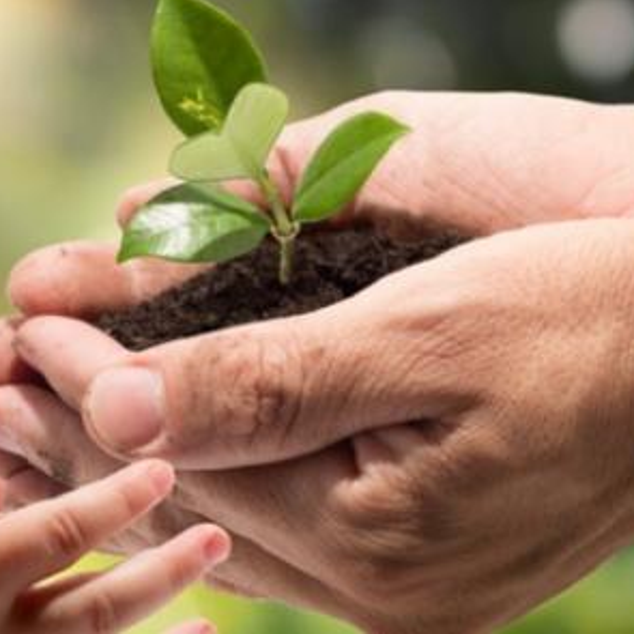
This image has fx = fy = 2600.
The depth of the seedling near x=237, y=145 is 51.6cm.
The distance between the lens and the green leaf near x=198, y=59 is 53.1cm.
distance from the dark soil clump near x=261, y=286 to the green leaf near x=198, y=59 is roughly 4.8cm
